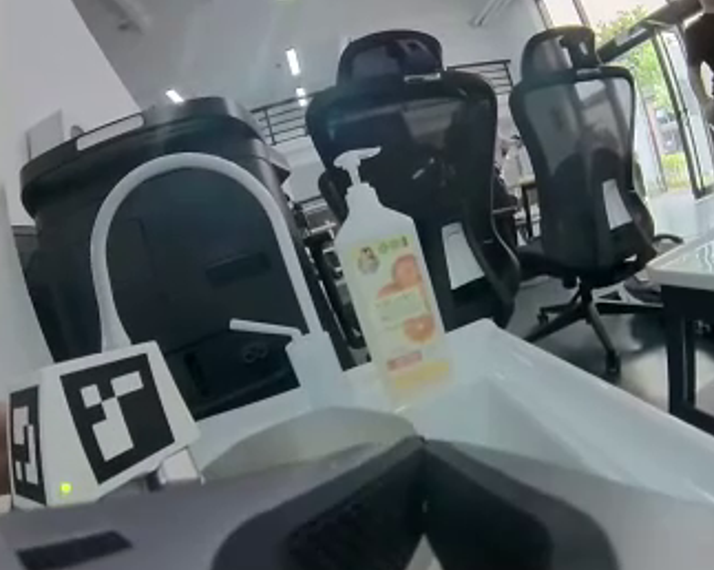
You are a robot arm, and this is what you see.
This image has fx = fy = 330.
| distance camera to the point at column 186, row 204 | 605 mm |
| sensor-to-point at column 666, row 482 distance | 133 mm |
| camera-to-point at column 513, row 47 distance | 4669 mm |
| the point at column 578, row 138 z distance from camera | 827 mm |
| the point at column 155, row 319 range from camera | 596 mm |
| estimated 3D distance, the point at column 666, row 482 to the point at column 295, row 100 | 5365 mm |
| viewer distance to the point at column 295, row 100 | 4574 mm |
